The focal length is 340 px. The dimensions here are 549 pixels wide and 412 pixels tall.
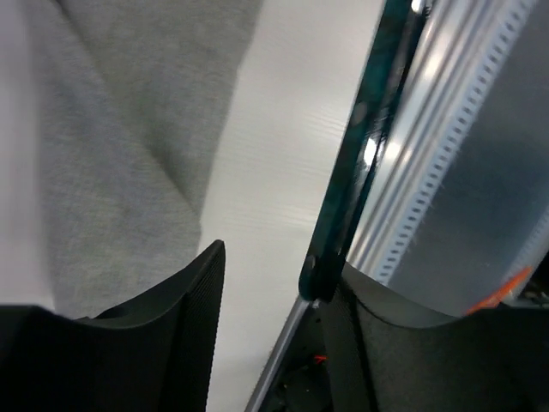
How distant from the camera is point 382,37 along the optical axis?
0.273 feet

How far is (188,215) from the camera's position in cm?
22.0

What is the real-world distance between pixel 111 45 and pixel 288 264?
0.770ft

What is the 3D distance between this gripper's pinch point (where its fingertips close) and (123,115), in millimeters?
107

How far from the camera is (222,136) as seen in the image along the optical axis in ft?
0.792

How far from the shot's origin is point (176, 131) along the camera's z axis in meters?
0.202

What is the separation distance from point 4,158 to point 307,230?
9.19 inches

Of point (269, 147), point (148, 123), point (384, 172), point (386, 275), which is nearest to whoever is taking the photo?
point (148, 123)

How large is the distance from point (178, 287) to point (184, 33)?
0.478 ft

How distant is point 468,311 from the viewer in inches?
23.67

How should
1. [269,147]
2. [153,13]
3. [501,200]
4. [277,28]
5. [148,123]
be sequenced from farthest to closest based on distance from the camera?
1. [501,200]
2. [269,147]
3. [277,28]
4. [148,123]
5. [153,13]

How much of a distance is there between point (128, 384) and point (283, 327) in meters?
0.329

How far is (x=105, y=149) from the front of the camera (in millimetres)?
180

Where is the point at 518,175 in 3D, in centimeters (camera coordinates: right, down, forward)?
(35.1, -4.7, 48.1)

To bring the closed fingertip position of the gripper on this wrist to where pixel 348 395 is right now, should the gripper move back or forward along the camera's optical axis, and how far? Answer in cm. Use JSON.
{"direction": "back", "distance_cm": 6.2}

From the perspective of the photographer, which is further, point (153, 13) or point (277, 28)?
point (277, 28)

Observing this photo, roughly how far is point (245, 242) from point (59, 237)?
141 millimetres

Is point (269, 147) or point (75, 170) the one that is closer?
point (75, 170)

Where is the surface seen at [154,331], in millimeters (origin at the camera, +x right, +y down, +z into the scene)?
(-22, 23, 62)

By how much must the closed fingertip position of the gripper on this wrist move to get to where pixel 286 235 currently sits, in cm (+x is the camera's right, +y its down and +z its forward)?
(1.4, 0.8, 16.4)

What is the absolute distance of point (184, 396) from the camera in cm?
8.3

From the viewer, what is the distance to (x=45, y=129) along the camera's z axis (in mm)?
179

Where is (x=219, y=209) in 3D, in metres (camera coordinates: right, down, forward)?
(-0.044, 0.002, 0.266)

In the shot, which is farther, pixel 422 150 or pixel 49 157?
pixel 422 150

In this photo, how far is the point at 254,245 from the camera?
299 millimetres

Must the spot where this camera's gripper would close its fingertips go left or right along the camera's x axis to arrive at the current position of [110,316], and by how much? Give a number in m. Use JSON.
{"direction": "left", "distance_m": 0.031}

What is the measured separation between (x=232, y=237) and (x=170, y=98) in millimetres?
129
